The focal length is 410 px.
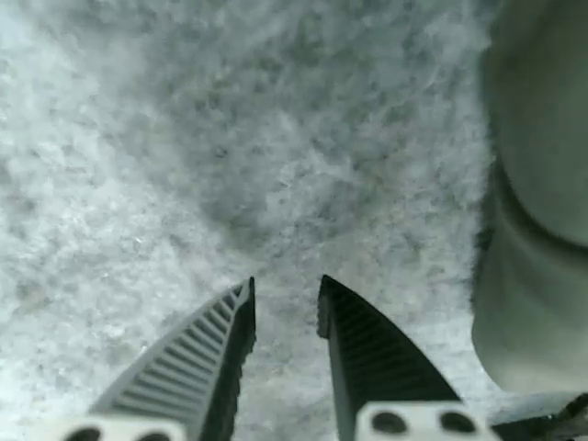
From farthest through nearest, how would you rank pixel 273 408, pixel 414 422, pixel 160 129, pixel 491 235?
pixel 273 408 → pixel 491 235 → pixel 160 129 → pixel 414 422

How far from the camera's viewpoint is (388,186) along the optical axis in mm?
111

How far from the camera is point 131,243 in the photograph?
0.399 ft

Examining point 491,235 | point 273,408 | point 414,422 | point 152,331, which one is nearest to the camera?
point 414,422

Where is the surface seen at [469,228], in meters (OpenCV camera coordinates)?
(0.052, 0.002, 0.122)

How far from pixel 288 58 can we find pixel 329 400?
0.539 feet

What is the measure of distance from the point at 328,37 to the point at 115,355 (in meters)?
0.14

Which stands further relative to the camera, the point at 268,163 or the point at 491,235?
the point at 491,235

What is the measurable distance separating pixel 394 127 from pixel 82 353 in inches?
5.53

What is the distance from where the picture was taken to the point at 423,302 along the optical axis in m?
0.15

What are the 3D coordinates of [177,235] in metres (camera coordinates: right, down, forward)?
(-0.033, 0.004, 0.120)

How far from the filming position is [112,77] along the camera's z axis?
87 mm

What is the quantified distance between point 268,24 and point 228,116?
2.2cm

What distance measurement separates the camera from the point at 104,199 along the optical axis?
0.11 m

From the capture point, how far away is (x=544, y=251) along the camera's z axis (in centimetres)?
8.8

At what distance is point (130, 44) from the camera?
0.273ft

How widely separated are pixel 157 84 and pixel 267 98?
0.02 meters

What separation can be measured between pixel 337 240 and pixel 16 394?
16.2 cm

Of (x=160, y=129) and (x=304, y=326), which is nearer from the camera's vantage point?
(x=160, y=129)

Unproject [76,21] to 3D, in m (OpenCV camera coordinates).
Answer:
(-0.041, -0.038, 0.080)

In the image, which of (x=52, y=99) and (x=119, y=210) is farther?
(x=119, y=210)

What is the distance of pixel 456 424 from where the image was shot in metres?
0.07

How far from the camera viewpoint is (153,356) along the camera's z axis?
0.09 metres
